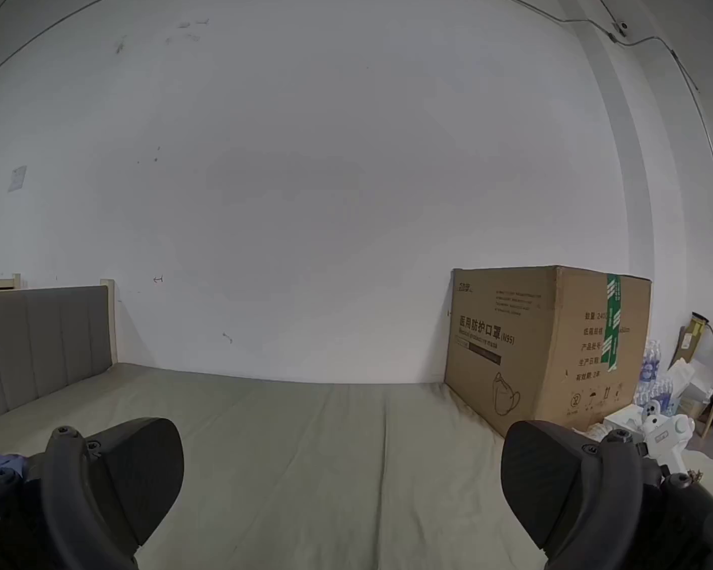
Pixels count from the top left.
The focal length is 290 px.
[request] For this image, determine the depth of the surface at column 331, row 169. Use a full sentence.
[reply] The surface at column 331, row 169 sits 108.7 centimetres from the camera.
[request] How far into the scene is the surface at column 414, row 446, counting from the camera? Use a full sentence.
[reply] Looking through the camera, the surface at column 414, row 446 is about 66.0 centimetres away.
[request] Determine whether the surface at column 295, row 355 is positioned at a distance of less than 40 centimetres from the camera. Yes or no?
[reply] no
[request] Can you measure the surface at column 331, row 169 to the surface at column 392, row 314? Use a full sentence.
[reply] Measured in 3D, the distance from the surface at column 331, row 169 to the surface at column 392, row 314 is 63.1 centimetres.
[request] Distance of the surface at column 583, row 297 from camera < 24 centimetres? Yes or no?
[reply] no
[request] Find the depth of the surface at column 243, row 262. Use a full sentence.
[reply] The surface at column 243, row 262 appears at a camera distance of 106.4 centimetres.
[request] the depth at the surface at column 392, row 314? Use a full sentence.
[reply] The distance between the lens and the surface at column 392, row 314 is 113.7 centimetres.
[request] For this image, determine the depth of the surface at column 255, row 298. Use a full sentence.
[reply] Seen from the camera, the surface at column 255, row 298 lies at a depth of 107.5 centimetres.
